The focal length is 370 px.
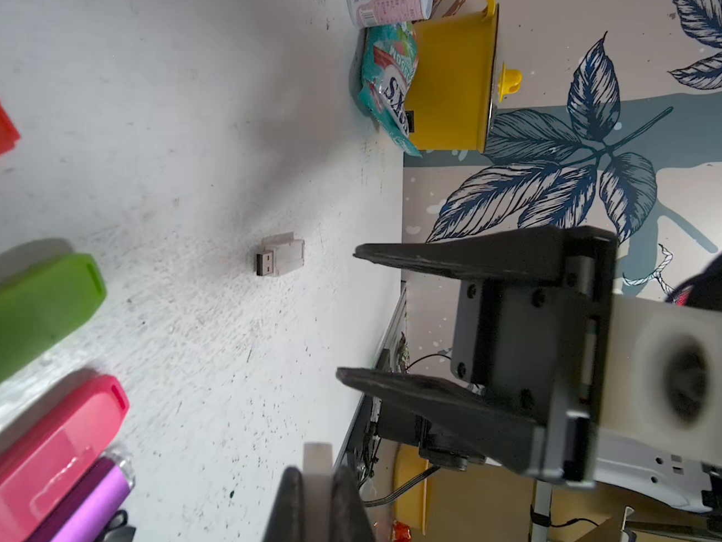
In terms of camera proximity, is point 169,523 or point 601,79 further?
point 601,79

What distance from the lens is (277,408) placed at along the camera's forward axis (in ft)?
0.807

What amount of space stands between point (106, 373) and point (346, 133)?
0.279 m

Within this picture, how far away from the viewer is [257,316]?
8.32 inches

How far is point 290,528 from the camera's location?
0.235ft

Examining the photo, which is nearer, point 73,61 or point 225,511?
point 73,61

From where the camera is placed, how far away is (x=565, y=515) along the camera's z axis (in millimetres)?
860

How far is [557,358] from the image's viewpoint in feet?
0.517

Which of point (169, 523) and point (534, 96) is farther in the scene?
point (534, 96)

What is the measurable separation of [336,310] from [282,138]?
0.575 ft

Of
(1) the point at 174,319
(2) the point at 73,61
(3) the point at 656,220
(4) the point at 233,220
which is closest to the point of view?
(2) the point at 73,61

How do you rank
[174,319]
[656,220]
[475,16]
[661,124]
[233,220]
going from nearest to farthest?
[174,319], [233,220], [475,16], [661,124], [656,220]

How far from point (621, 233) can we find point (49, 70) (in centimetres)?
73.1

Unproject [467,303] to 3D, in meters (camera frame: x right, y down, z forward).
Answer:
(0.056, 0.016, 0.211)

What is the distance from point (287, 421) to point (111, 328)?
174mm

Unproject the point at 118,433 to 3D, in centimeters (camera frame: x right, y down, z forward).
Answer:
(-8.7, 5.4, 12.3)

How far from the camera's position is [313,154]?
10.69 inches

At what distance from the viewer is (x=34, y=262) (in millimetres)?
91

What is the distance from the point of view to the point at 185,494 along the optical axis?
6.31 inches

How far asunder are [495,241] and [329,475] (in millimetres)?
111

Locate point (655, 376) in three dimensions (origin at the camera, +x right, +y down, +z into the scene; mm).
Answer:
(81, 28, 116)

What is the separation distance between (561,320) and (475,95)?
15.46 inches

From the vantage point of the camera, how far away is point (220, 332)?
0.176m
